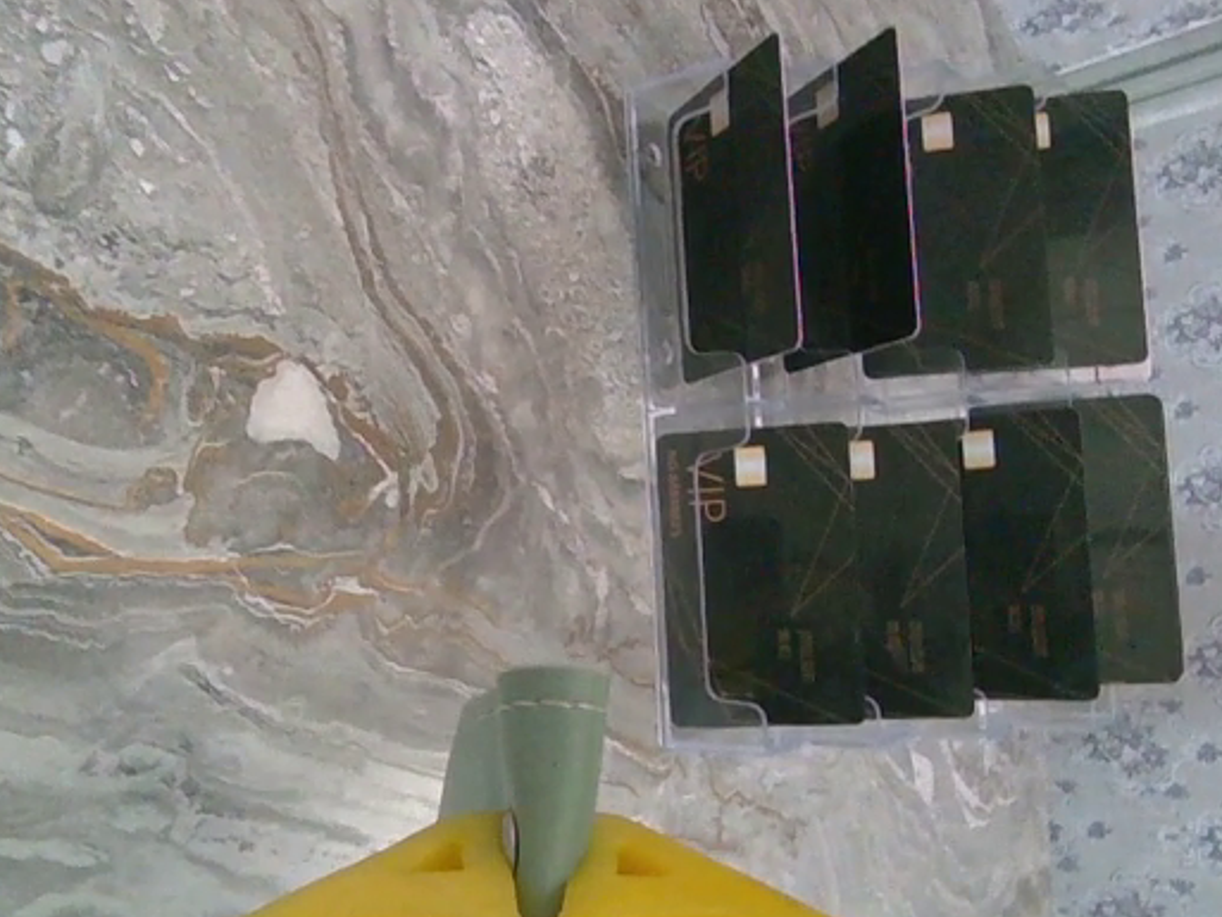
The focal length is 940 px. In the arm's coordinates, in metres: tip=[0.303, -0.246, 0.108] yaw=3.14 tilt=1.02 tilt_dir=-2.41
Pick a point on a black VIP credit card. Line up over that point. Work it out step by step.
Black VIP credit card: pixel (732, 127)
Going straight down, the gripper lands at: (104, 795)
Gap right in the picture: about 0.146 m
Gap up in the picture: about 0.170 m
Picture right, in the arm's axes = (cos(yaw), sin(yaw)) = (cos(3.14), sin(3.14)) = (-1.000, 0.002)
Picture up, in the arm's axes = (-sin(yaw), cos(yaw)) = (-0.002, -1.000)
Move = gap right * picture right + gap up * picture up = 0.146 * (-1.000, 0.002) + 0.170 * (-0.002, -1.000) = (-0.146, -0.170) m
Target = tip + move = (0.303, -0.246) + (-0.146, -0.170) = (0.157, -0.416) m
Distance to move = sqrt((-0.146)^2 + (-0.170)^2) = 0.224 m
Lined up to begin with (within 0.02 m)? 0.224 >= 0.02, so no
